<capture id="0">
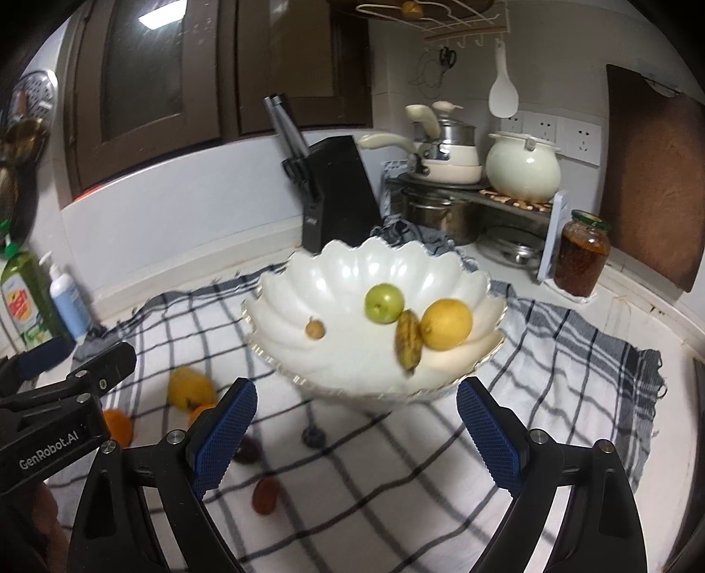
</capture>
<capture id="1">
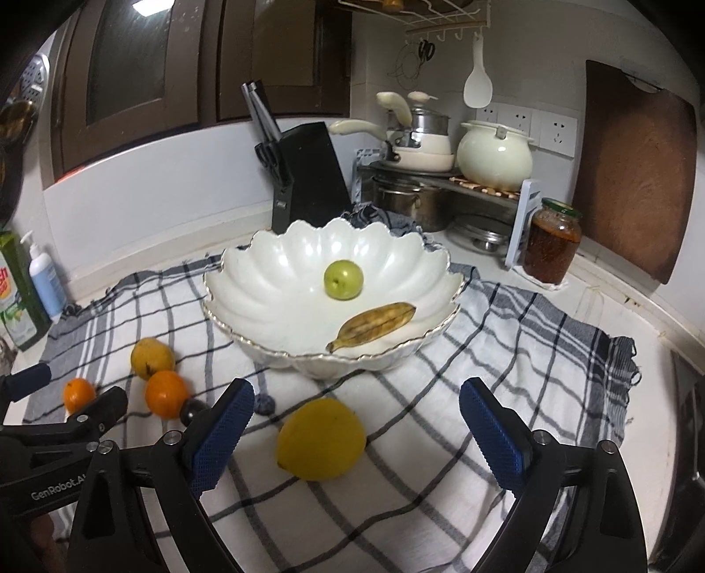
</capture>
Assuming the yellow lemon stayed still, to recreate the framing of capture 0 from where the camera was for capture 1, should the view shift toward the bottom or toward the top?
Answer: toward the bottom
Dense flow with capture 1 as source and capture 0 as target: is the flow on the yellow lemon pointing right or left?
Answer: right
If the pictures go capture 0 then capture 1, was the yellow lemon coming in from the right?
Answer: yes
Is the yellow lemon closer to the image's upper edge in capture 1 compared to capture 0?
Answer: no
